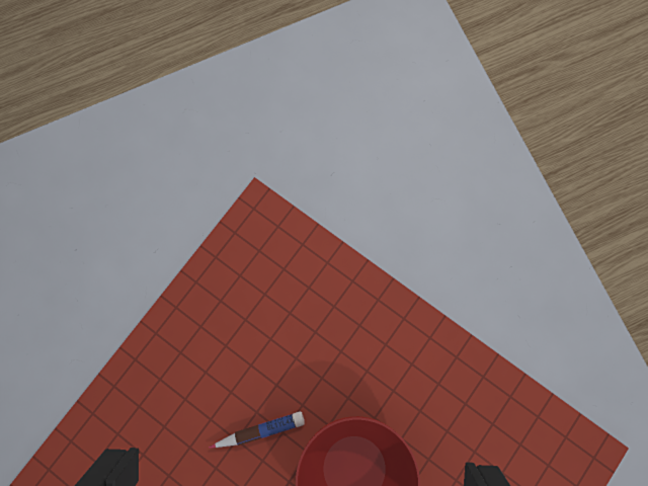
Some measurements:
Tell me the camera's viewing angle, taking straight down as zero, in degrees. roughly 10°
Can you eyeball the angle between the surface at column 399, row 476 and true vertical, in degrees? roughly 38°
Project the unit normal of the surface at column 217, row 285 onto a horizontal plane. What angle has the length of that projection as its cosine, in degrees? roughly 90°
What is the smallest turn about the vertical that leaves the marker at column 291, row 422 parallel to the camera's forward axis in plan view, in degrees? roughly 72°
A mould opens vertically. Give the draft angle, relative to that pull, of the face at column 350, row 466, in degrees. roughly 90°
